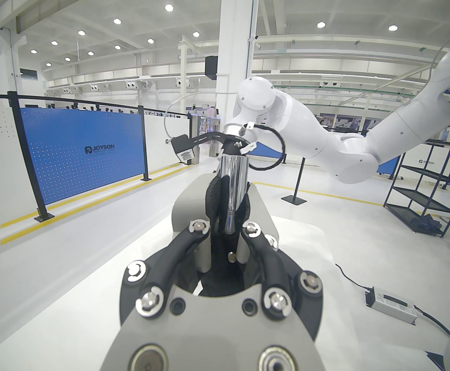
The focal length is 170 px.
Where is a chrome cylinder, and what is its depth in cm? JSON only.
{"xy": [233, 165], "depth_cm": 10.4}
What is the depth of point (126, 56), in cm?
548.1
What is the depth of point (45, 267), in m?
1.090
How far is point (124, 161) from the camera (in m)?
2.467
